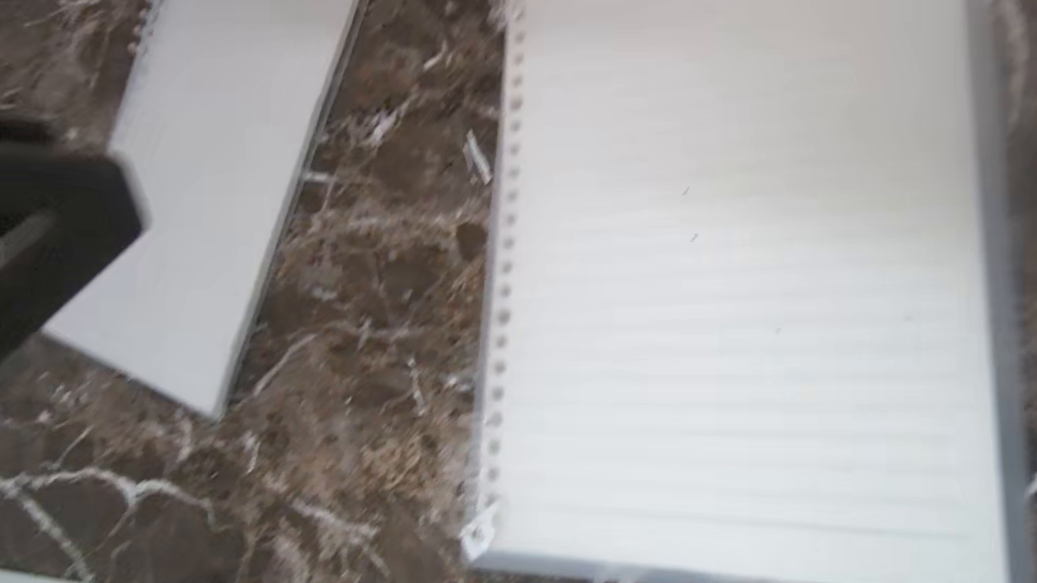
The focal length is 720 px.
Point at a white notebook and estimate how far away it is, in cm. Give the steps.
Position in the image: (752, 385)
Endpoints: (494, 239), (1004, 204)
Apparent size = sqrt((1004 - 494)**2 + (239 - 204)**2) = 511 px
Physical size ~ 18.6 cm
Depth = focal length * physical size / apparent size = 720 * 18.6 / 511 = 26.2 cm
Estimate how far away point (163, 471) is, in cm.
35.3
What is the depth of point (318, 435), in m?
0.320
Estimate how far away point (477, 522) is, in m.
0.272
